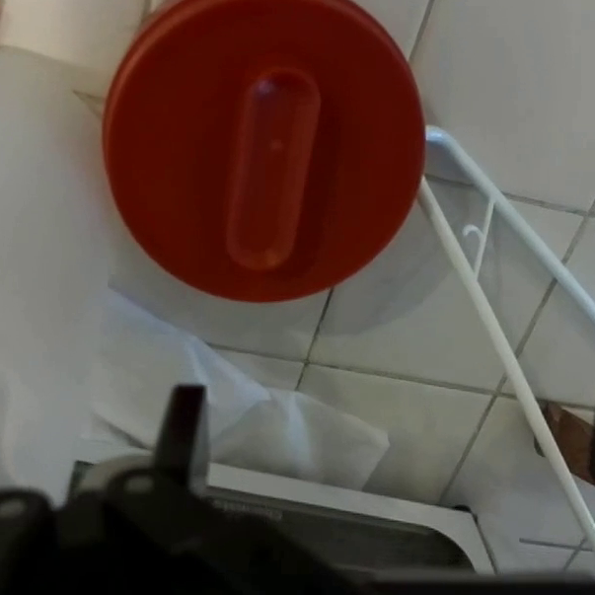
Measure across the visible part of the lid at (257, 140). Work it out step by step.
Real span ≈ 11.1 cm
Edge pixels: (110, 177), (418, 100)
Span in the image = √((418 − 110)² + (177 − 100)²) = 317 px
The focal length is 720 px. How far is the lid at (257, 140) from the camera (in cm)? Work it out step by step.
Distance = focal length × real span ÷ span in the image = 720 × 11.1 ÷ 317 = 25.2 cm
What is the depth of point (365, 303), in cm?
37.1
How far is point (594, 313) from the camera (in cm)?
38.2
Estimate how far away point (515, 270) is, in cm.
36.7
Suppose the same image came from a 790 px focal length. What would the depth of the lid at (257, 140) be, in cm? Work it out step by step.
Distance = focal length × real span ÷ span in the image = 790 × 11.1 ÷ 317 = 27.7 cm
